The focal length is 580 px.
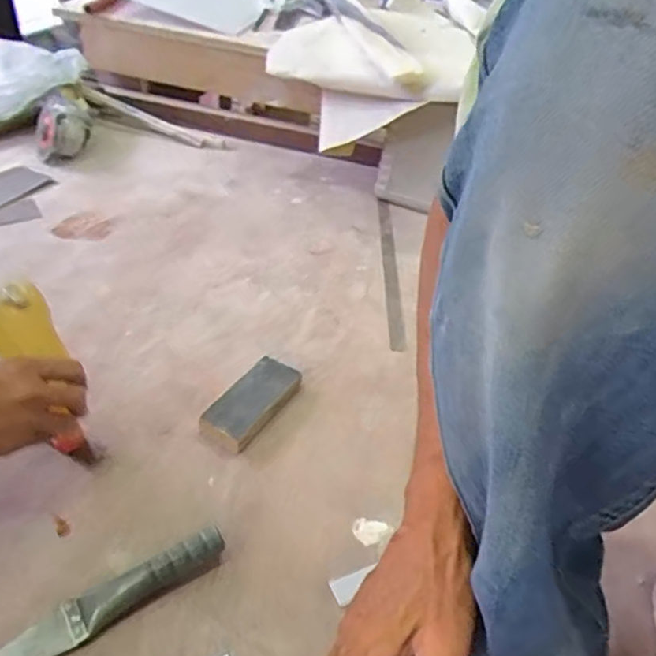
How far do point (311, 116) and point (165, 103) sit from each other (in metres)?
0.31

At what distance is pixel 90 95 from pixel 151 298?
0.62m

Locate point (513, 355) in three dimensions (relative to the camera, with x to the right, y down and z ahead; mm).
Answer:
(60, 9, 188)

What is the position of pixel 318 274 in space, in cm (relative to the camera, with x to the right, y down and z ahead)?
(-1.4, -8.0, 86.5)

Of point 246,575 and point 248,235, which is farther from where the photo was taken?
point 248,235

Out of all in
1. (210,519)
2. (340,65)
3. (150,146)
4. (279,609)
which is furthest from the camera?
(150,146)

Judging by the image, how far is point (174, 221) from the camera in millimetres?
933

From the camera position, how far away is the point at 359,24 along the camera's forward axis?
1144 mm

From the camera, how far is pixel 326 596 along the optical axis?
49.6cm

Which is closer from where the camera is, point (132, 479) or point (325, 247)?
point (132, 479)

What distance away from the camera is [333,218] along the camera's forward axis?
1.00 m

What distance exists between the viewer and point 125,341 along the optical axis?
70.6 cm

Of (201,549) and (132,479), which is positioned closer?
(201,549)

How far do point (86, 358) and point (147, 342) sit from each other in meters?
0.07

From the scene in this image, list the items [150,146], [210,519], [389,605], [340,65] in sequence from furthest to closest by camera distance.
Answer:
[150,146]
[340,65]
[210,519]
[389,605]

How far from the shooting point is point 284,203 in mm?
1021

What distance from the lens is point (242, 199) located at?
1.01 m

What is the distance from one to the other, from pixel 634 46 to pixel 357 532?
478 mm

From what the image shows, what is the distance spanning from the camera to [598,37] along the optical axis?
14.7 centimetres

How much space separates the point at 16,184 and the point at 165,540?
0.76m

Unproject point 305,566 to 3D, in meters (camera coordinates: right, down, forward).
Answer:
(-0.020, 0.214, 0.513)

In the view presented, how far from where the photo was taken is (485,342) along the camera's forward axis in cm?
20.2

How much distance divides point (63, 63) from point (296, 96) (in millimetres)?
483
